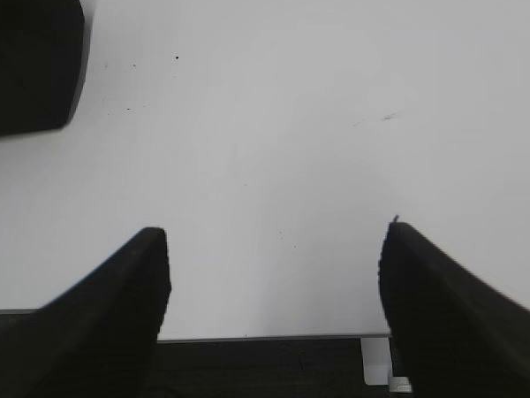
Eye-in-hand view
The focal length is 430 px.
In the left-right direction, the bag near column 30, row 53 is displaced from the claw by 20.4 centimetres left.
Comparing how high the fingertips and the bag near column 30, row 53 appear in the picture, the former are lower.
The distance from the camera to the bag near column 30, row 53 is 37.4 centimetres.
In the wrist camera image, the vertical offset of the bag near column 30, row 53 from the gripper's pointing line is 0.9 centimetres up.
